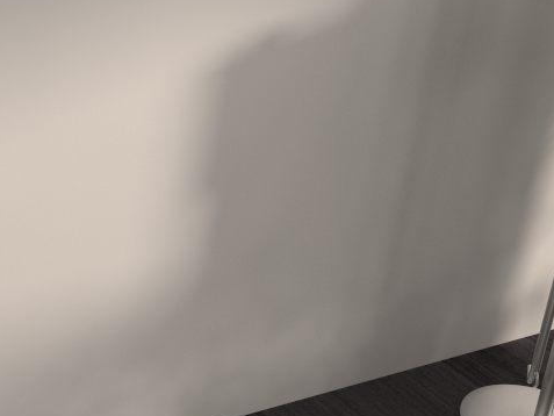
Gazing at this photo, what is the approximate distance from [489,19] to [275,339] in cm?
91

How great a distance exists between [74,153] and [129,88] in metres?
0.15

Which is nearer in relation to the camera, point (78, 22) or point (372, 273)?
point (78, 22)

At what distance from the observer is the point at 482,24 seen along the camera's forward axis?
2.41m

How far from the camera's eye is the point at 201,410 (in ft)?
7.67

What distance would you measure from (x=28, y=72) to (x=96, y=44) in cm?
13

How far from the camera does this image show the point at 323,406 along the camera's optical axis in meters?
2.52

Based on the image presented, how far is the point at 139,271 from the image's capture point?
6.83ft

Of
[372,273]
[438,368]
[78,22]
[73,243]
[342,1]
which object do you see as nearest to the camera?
[78,22]

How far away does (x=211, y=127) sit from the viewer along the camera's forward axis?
205 centimetres

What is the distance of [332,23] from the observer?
2.13 meters

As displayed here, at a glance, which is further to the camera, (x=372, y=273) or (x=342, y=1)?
(x=372, y=273)

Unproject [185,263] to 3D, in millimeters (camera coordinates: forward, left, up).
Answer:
(2143, 186, -111)

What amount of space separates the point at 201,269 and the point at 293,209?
245 mm

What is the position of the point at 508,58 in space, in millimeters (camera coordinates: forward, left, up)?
(2517, -576, 371)

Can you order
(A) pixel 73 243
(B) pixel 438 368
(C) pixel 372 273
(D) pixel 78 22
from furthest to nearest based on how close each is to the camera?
1. (B) pixel 438 368
2. (C) pixel 372 273
3. (A) pixel 73 243
4. (D) pixel 78 22

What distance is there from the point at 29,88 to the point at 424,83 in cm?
97

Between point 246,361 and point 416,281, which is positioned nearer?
point 246,361

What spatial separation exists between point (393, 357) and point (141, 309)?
0.83 meters

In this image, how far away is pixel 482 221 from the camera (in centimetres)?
271

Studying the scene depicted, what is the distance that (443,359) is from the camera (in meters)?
2.83

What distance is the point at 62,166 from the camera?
1.88 m

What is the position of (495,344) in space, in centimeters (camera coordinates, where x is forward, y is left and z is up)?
(296, -63, -39)
